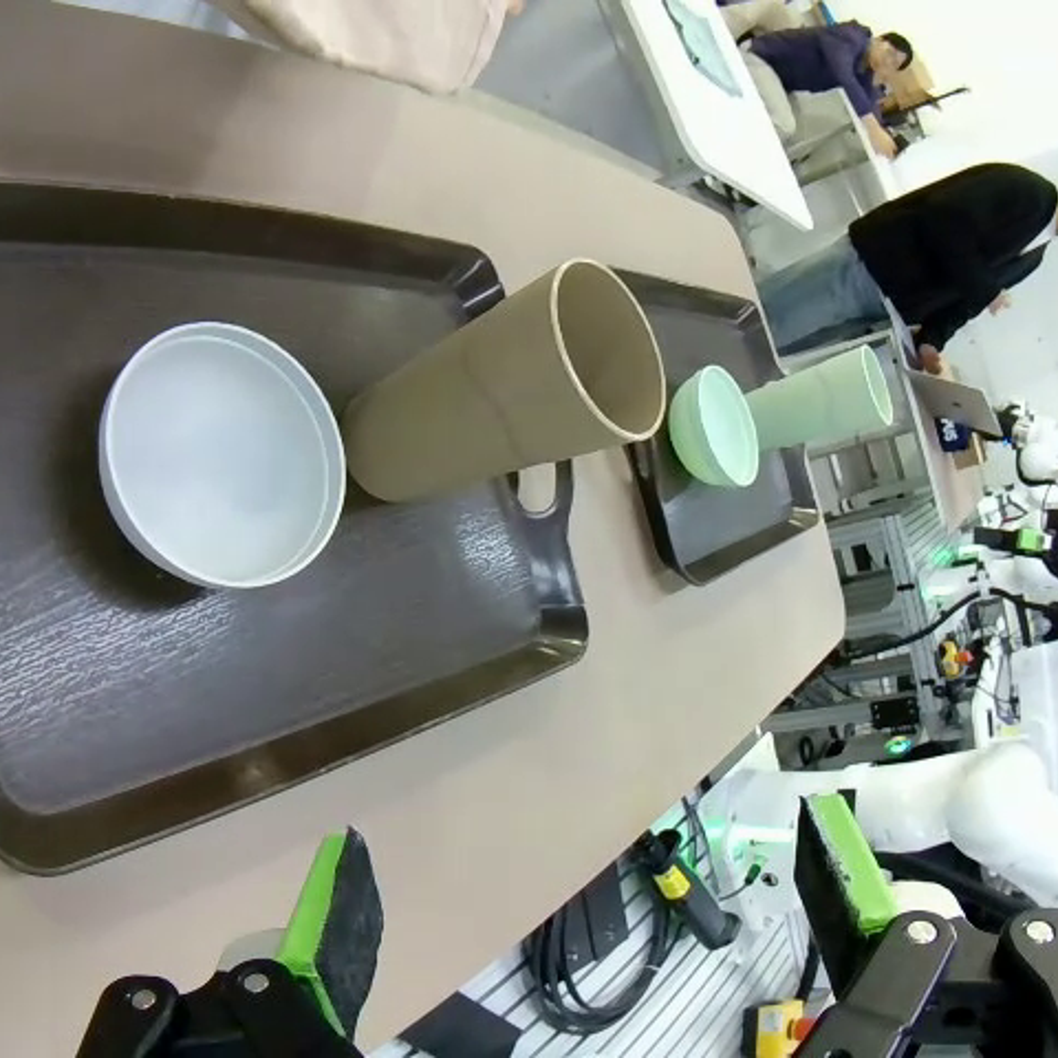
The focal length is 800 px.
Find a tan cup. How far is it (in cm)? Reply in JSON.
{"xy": [547, 380], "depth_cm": 33.5}
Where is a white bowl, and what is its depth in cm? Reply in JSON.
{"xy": [219, 430], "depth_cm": 35.9}
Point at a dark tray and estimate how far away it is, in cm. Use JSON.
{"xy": [120, 704], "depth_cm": 31.0}
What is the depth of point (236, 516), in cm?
35.7
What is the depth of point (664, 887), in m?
0.848
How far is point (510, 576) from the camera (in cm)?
58.8
